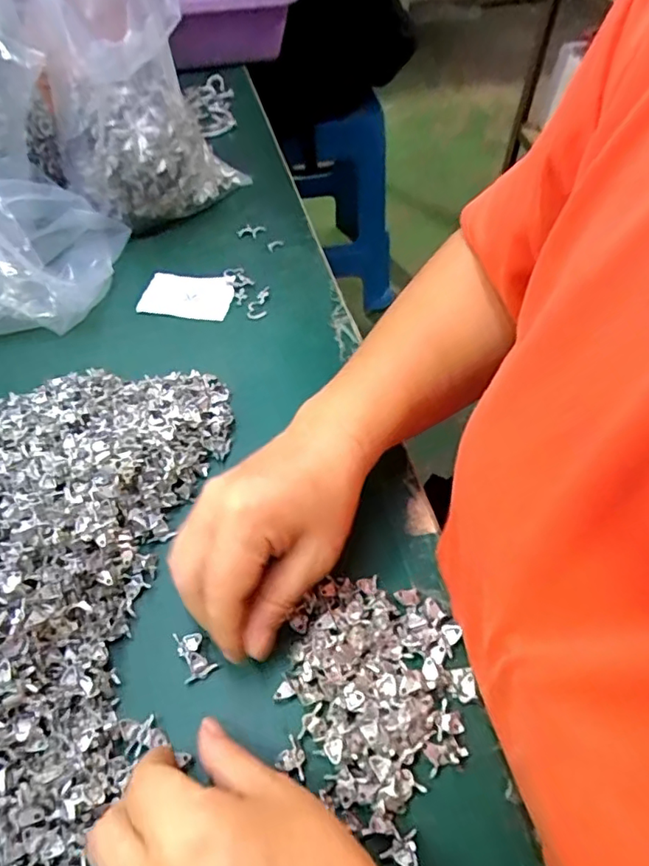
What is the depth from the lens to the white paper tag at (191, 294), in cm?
47.5
